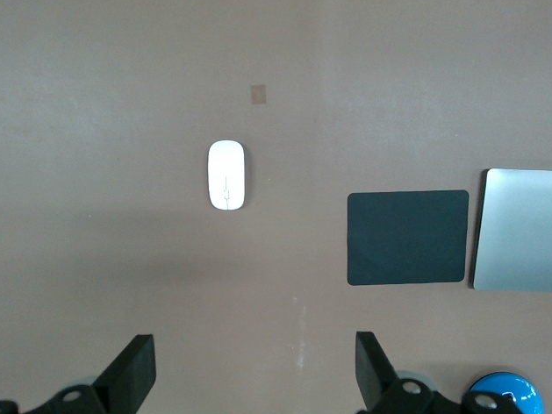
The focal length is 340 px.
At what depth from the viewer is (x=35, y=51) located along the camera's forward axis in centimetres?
53.4

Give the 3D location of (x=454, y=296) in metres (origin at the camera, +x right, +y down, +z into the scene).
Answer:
(0.315, 0.159, 0.594)

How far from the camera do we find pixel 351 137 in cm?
55.5

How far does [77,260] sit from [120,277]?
0.079 meters

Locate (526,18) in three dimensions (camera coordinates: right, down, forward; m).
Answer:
(0.391, -0.294, 0.529)

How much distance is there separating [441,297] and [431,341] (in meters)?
0.084

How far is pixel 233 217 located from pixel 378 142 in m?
0.270

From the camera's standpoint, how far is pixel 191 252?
1.906 ft

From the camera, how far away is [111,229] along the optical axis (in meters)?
0.575

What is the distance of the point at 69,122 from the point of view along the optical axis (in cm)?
55.0

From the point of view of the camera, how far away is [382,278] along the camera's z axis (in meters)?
0.588

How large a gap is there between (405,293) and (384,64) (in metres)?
0.386

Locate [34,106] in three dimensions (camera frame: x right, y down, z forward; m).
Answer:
(-0.388, -0.162, 0.546)

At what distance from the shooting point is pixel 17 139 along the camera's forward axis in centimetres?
55.3

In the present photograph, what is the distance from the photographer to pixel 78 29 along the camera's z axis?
0.530m

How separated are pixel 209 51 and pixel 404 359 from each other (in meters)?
0.626

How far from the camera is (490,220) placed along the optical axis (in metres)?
0.571

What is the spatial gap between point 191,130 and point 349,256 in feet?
1.108

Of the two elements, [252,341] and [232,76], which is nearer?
[232,76]

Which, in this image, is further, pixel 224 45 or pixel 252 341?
pixel 252 341

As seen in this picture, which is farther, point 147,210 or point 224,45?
point 147,210
